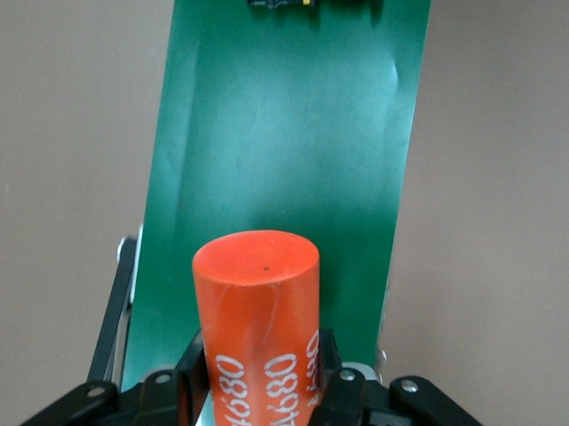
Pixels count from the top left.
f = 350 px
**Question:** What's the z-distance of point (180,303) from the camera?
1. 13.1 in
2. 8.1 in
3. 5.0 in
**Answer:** 2.

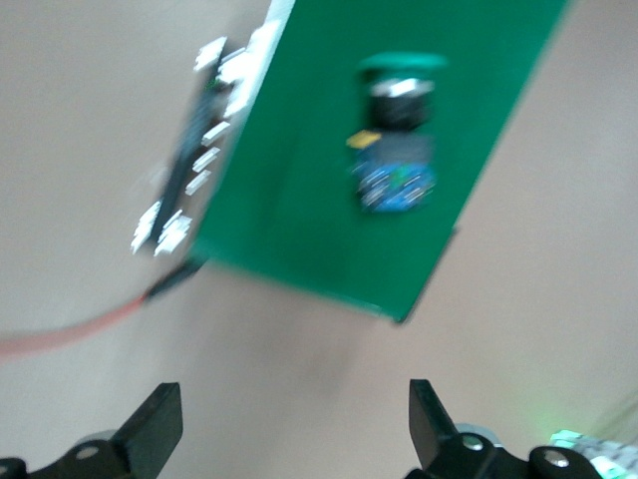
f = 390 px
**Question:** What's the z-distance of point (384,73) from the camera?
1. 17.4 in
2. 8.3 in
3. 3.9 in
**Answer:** 2.

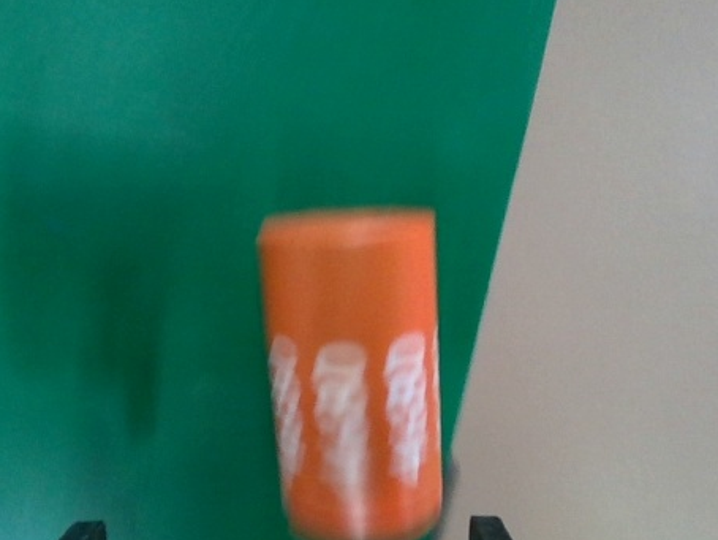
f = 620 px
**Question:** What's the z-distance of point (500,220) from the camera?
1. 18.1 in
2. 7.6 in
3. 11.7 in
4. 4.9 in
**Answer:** 2.

